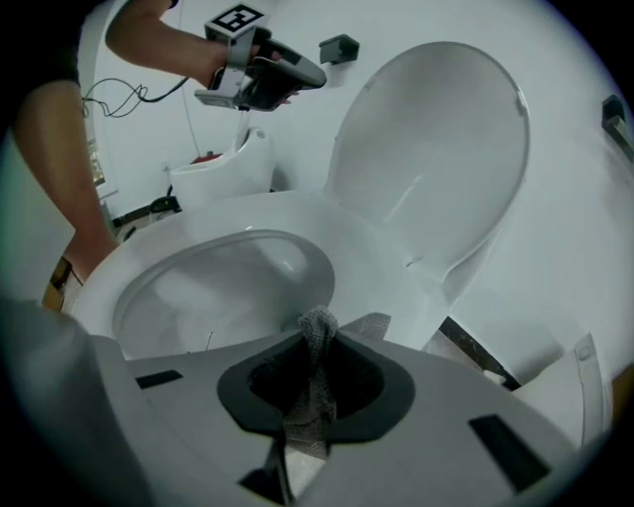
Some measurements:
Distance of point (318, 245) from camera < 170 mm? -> No
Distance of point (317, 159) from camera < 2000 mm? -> Yes
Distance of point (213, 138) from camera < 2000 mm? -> Yes
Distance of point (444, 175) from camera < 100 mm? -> No
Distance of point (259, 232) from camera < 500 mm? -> Yes
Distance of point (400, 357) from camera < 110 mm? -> Yes
